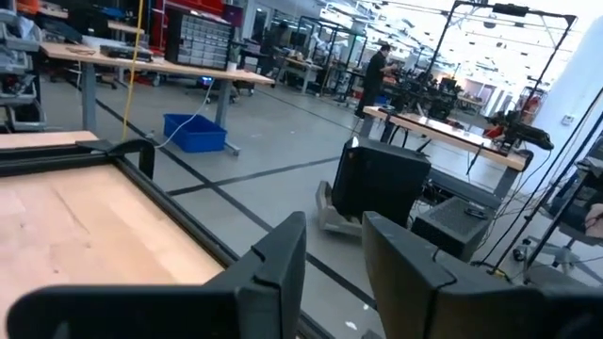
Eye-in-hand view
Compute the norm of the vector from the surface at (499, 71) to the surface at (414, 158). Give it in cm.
252.0 centimetres.
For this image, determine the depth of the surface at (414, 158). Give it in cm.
207.0 centimetres.
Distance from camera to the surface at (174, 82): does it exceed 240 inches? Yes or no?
No.
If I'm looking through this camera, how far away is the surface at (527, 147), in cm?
239.8 centimetres.
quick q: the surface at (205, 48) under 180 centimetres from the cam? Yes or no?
No.
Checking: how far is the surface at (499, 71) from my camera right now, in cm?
364.2 centimetres.
